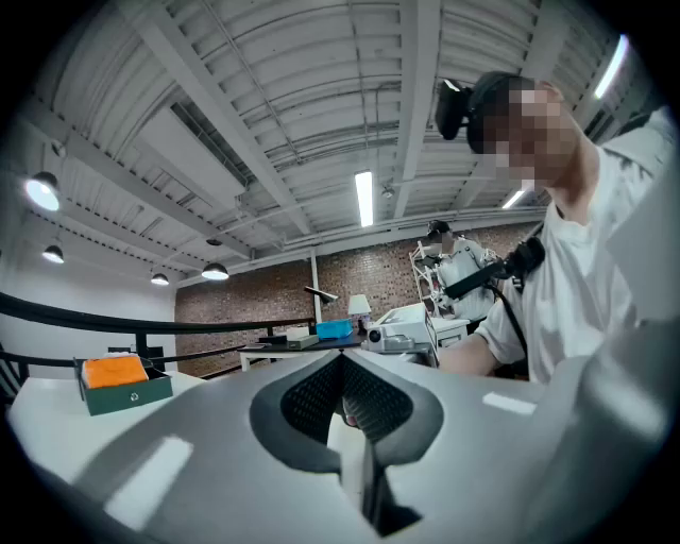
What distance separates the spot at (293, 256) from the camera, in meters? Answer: 3.931 meters
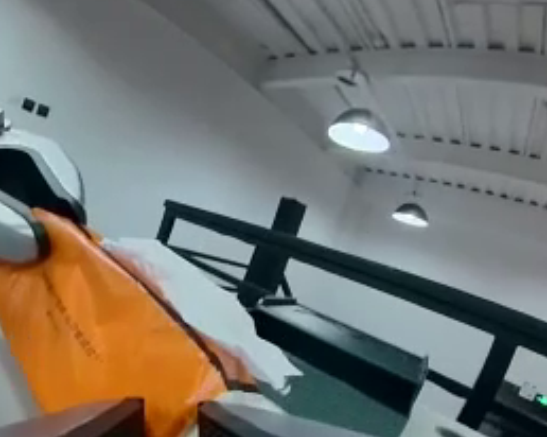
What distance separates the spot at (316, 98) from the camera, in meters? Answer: 4.298 meters
